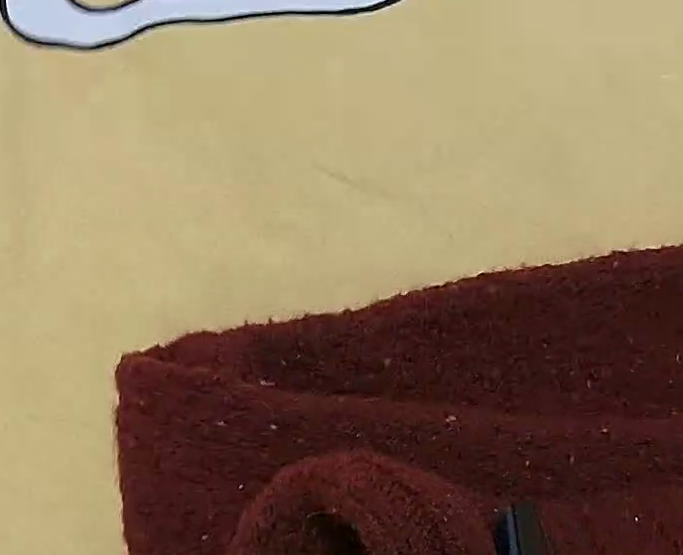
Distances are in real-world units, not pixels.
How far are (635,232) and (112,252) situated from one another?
0.18 metres

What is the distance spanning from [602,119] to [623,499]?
6.12 inches

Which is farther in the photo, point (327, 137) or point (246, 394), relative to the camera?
point (327, 137)

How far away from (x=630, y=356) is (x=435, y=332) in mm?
52

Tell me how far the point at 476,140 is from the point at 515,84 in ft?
0.12

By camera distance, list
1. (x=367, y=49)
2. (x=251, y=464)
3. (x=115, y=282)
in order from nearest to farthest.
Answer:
(x=251, y=464), (x=115, y=282), (x=367, y=49)

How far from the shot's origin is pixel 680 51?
0.24 metres

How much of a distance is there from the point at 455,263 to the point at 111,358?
0.387 feet

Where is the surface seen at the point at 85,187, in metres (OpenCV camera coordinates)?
(-0.101, -0.037, 0.227)

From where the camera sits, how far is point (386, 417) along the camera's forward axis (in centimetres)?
13.3

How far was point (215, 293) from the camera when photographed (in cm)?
20.1

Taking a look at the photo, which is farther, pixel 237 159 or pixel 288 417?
pixel 237 159

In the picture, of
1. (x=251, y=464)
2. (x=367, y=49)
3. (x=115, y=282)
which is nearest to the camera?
(x=251, y=464)

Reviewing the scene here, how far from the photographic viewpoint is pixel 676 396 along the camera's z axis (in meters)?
0.14

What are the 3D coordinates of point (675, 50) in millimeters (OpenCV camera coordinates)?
(148, -112, 242)

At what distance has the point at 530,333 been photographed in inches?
5.75

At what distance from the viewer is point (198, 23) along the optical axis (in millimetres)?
262

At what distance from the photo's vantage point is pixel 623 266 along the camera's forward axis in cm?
15.5

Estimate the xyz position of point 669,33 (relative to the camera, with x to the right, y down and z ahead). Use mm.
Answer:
(148, -123, 248)

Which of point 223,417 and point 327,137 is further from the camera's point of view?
point 327,137

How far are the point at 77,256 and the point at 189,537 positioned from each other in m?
0.12

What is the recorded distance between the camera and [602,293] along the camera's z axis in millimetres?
151

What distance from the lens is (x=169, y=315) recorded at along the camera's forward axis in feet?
0.65
